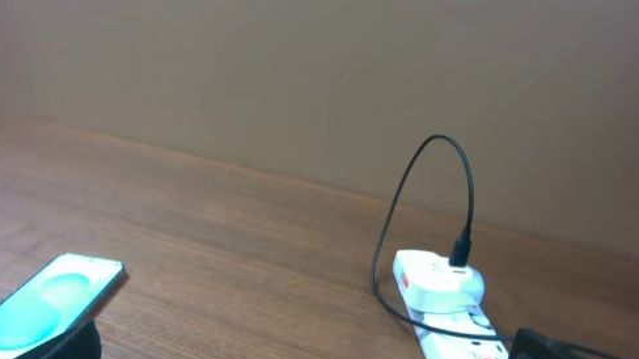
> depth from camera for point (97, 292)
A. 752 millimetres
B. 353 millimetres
B
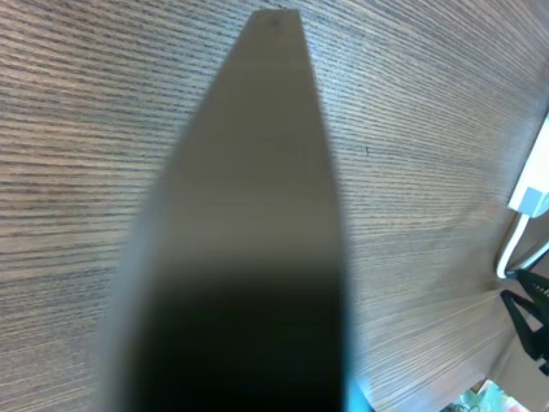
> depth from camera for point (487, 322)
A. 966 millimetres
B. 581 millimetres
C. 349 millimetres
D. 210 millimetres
B
